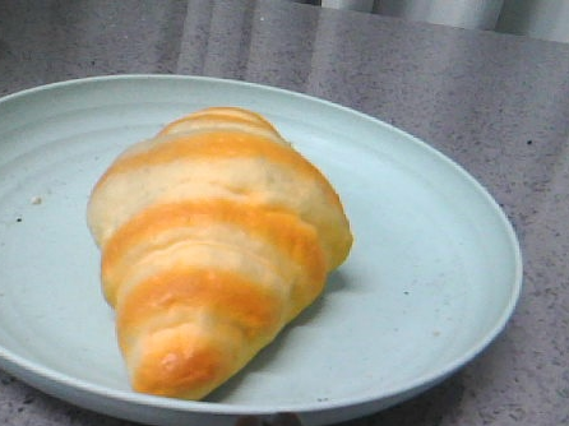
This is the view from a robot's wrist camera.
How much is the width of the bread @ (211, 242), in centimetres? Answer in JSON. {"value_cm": 7.6}
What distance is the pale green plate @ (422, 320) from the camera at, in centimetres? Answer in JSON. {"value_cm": 21.1}
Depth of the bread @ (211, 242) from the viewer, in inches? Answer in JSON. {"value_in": 6.7}
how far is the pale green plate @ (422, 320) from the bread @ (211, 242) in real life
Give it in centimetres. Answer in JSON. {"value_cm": 8.3}
